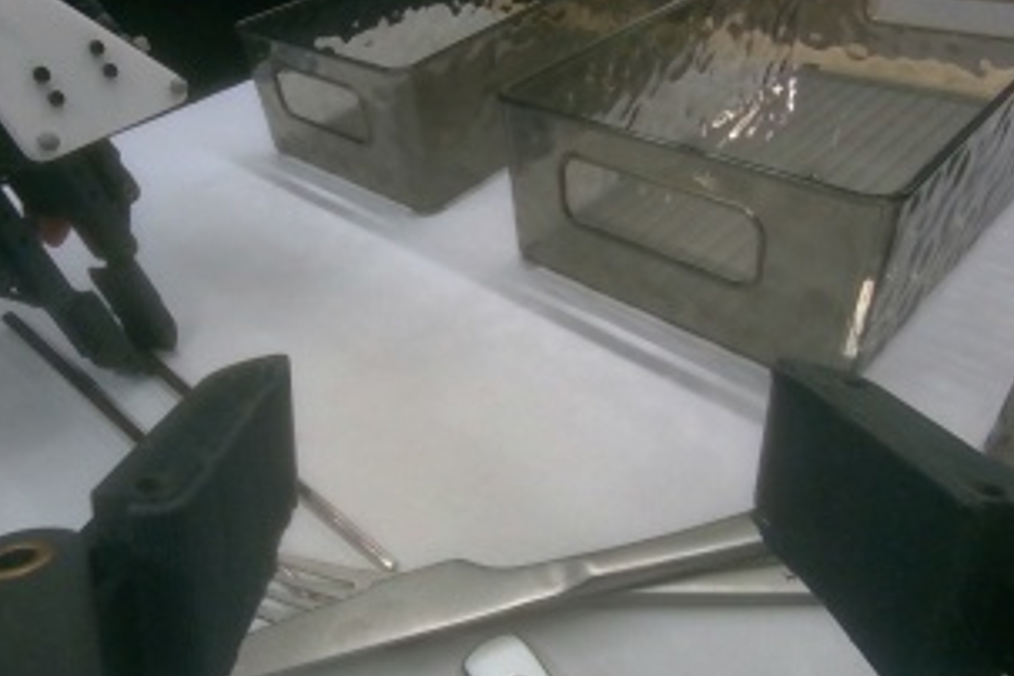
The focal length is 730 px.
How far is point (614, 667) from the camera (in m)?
0.19
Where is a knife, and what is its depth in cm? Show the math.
Location: (507, 594)
Opposite edges: (484, 566), (497, 618)
Size in pixels = sqrt((497 - 484)**2 + (618 - 566)**2) = 54 px
Real size ~ 1.4 cm
Depth = focal length * real size / size in pixels = 730 * 1.4 / 54 = 18.9 cm
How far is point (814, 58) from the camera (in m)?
0.43
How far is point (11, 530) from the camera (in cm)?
25.2
